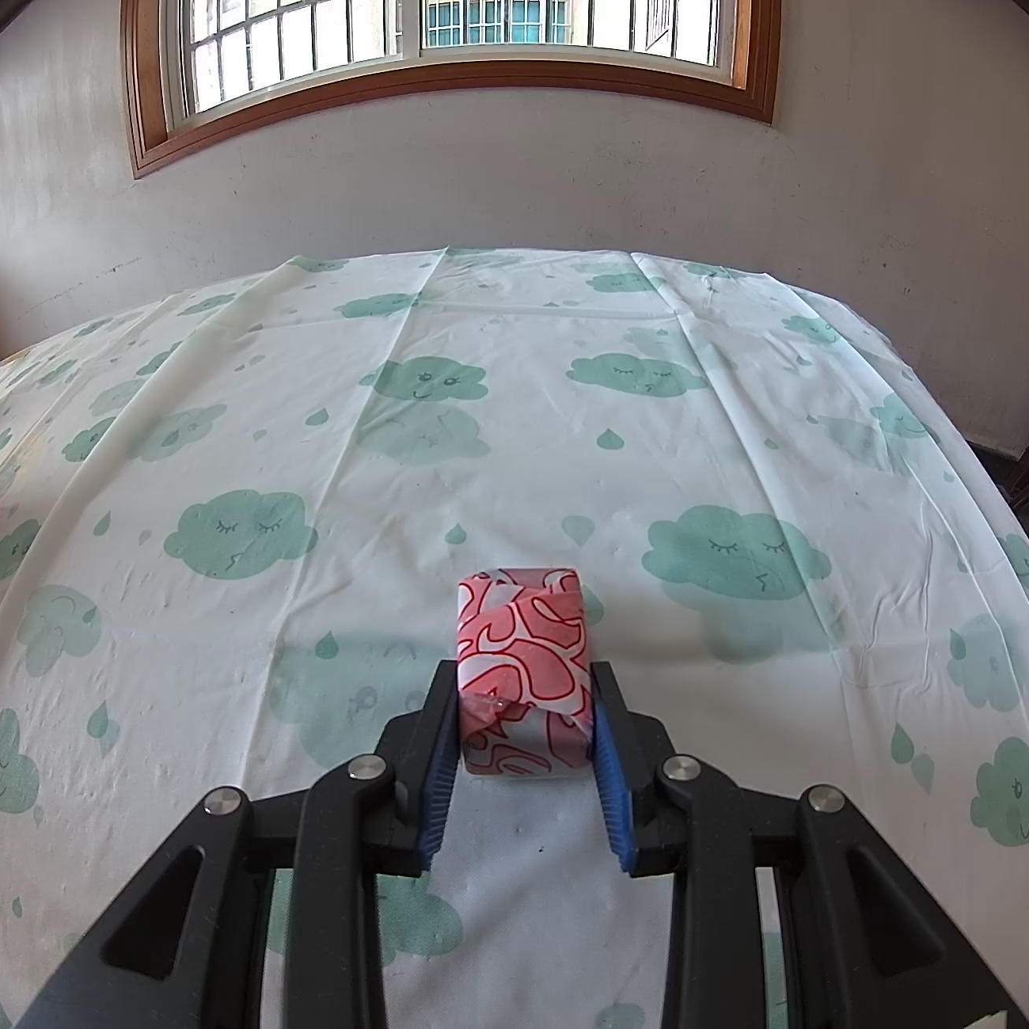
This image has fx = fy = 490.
Query: Any idea how wide the pink block is, in centimetres? Return JSON.
Result: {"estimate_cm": 2.9}
